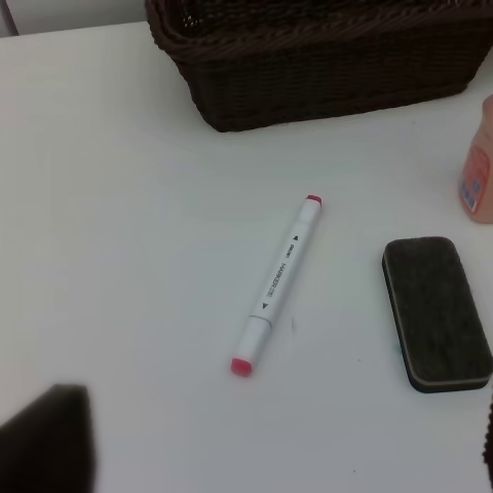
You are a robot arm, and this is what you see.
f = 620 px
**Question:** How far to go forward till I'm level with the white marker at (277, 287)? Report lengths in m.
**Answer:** Roughly 0.299 m ahead of the tips.

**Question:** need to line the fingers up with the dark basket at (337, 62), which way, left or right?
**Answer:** My answer: right.

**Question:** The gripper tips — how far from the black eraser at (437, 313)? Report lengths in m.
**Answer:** The gap is 0.319 m.

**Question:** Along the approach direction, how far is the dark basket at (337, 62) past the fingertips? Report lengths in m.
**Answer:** About 0.419 m.

